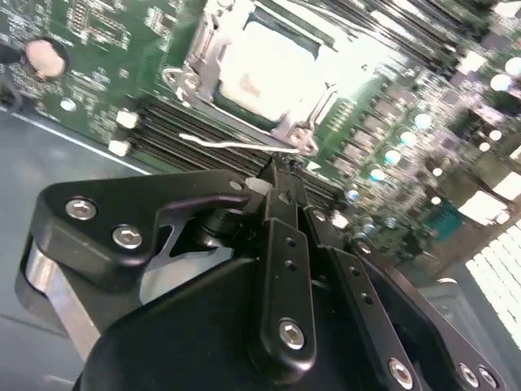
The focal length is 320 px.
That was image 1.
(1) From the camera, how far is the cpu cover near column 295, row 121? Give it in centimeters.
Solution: 19.0cm
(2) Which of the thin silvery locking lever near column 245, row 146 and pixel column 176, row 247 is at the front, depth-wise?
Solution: Pixel column 176, row 247
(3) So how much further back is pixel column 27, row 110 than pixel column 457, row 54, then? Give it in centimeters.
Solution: 4.0cm
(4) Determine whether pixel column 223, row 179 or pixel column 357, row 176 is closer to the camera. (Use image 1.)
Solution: Pixel column 223, row 179
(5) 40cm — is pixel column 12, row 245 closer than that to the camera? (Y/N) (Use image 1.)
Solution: Y
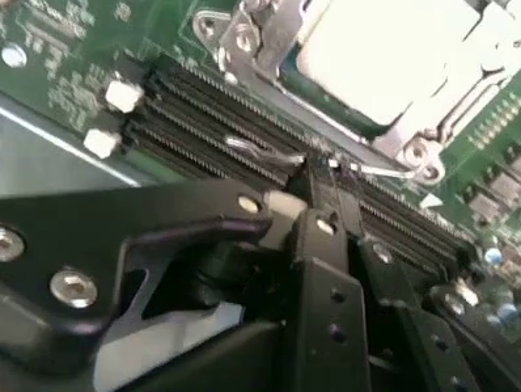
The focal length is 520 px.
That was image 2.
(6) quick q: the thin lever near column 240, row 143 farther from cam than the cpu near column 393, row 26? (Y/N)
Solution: Y
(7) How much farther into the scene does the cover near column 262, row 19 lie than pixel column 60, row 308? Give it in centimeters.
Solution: 9.5cm
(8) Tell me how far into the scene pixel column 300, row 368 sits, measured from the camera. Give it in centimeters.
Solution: 7.0cm
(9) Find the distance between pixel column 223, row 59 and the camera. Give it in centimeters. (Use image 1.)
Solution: 17.2cm
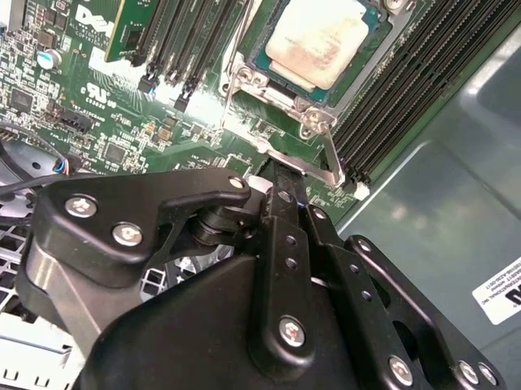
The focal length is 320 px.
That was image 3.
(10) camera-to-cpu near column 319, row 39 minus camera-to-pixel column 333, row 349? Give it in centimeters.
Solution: 9.3cm
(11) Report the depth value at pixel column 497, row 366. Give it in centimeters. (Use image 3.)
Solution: 11.7cm
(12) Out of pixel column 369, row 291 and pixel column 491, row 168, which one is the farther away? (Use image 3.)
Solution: Pixel column 491, row 168
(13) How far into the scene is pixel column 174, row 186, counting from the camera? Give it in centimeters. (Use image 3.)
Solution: 9.4cm
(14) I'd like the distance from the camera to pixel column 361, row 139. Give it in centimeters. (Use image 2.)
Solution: 18.1cm
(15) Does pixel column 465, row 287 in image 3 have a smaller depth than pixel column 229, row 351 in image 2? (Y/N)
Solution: N
